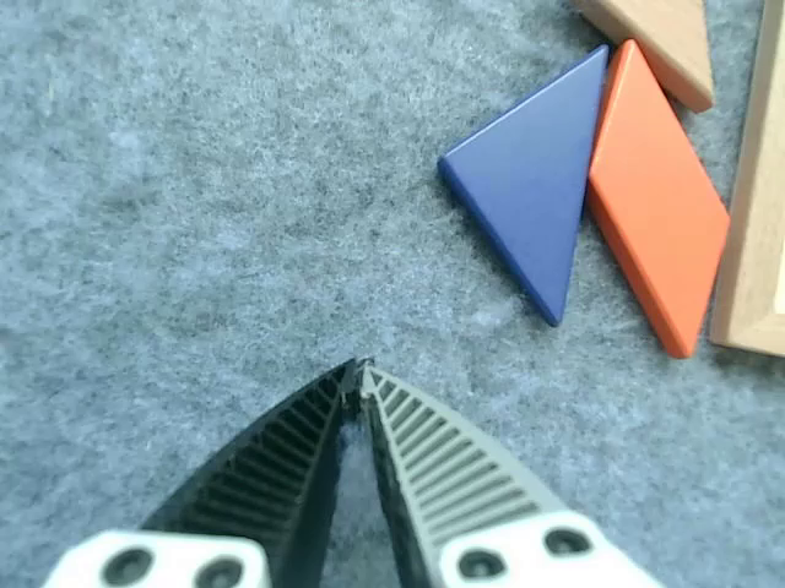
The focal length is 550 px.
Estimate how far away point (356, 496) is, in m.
0.13
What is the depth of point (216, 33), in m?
0.13
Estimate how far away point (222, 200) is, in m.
0.13
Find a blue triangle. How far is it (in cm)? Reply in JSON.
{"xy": [528, 202], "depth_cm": 12.4}
